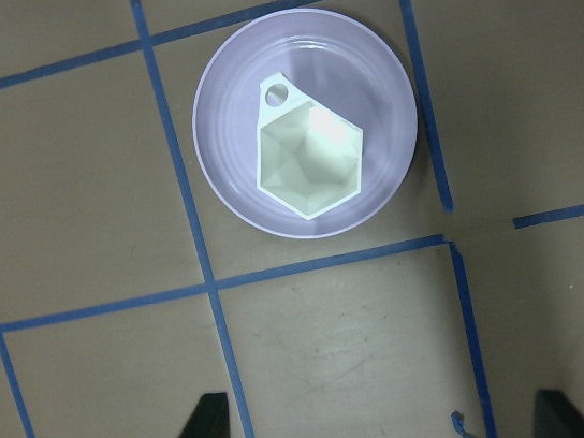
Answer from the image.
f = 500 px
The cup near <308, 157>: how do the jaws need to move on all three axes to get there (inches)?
Go 1.8 inches to the left, 3.2 inches up and 11.1 inches forward.
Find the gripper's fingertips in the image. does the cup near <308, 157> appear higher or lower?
The cup near <308, 157> is higher in the image.
